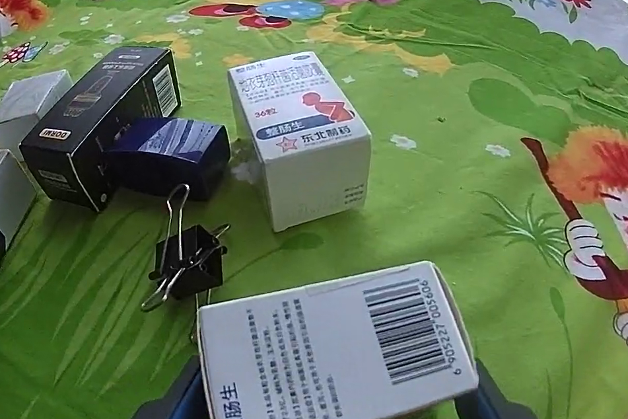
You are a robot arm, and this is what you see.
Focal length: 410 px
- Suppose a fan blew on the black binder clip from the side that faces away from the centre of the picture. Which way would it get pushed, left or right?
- Right.
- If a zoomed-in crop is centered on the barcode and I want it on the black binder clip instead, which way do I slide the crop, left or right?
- Left.
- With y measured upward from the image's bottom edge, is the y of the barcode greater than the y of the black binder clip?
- No.
